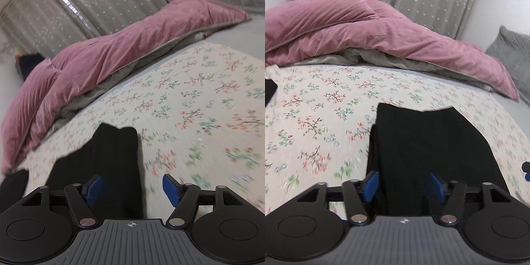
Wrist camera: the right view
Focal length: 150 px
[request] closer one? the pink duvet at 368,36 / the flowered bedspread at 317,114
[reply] the flowered bedspread
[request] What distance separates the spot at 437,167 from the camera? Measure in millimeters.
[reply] 225 mm
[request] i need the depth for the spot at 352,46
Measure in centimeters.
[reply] 49.2 cm
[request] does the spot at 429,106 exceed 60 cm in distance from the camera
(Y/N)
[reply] N
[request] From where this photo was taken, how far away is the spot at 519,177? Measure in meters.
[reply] 0.285 m
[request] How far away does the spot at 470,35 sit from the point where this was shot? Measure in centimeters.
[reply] 179.5 cm
